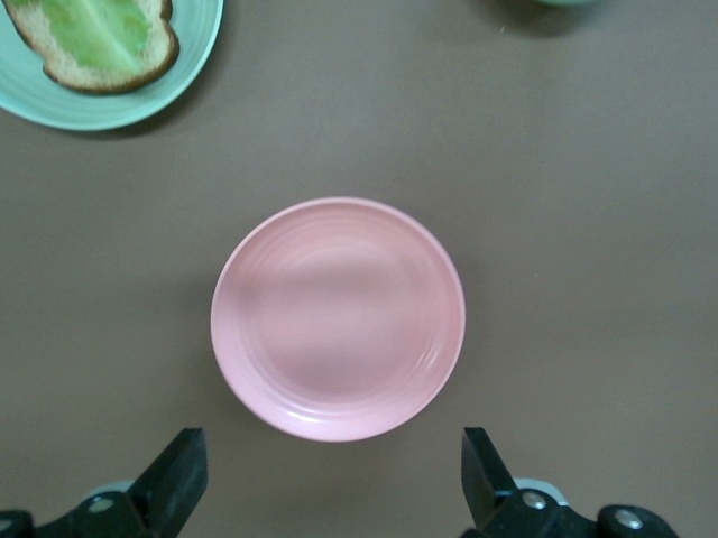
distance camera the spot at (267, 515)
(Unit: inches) 15.5in
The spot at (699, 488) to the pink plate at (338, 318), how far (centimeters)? 40.2cm
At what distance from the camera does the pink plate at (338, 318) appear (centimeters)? 36.4cm
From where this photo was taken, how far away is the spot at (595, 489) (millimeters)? 419mm
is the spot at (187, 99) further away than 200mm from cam yes
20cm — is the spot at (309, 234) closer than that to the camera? no
